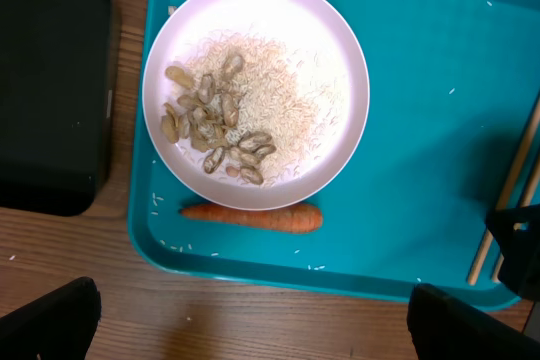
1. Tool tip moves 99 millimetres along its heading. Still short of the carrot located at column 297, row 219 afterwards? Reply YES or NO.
YES
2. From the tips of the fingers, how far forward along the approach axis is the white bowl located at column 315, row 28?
approximately 22.6 centimetres
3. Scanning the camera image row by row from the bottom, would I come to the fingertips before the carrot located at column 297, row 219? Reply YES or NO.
YES
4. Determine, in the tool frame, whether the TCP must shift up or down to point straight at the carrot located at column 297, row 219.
down
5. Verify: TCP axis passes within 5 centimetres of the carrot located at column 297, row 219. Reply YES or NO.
NO
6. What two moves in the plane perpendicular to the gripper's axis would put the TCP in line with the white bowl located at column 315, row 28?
5.0 centimetres right; 6.7 centimetres up
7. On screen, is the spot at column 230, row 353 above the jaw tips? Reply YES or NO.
NO
